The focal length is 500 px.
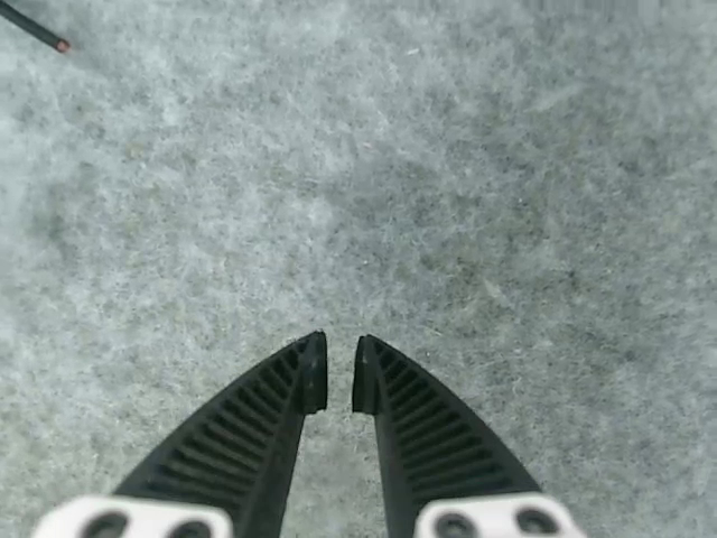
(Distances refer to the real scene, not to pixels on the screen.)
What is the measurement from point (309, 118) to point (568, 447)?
4.99 inches

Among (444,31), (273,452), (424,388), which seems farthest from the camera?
(444,31)

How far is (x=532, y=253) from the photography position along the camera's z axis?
147mm

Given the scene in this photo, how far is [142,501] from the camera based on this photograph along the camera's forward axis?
0.07 m

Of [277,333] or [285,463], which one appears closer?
[285,463]

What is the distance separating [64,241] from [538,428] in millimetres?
151

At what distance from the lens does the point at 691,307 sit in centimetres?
15.1

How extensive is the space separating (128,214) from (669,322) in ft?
0.53

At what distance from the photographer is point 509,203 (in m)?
0.14

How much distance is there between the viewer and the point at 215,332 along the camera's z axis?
5.91 inches

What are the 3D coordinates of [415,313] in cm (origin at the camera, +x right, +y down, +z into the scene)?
(1.3, 1.3, 15.0)

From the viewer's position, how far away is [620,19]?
13.6 centimetres

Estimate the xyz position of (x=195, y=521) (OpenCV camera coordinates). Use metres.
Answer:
(-0.025, 0.036, 0.072)

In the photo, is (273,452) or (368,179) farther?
(368,179)

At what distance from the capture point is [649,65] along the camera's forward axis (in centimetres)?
13.9

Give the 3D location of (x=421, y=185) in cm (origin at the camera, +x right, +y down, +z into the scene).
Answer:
(1.5, -2.4, 14.3)

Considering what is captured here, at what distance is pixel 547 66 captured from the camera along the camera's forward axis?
0.14 m

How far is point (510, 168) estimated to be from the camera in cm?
14.3

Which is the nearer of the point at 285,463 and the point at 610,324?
the point at 285,463

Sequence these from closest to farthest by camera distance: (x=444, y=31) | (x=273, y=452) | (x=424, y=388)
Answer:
(x=273, y=452) < (x=424, y=388) < (x=444, y=31)

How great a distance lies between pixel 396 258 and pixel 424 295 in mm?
14

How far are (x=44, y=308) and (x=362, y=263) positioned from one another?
3.69 inches
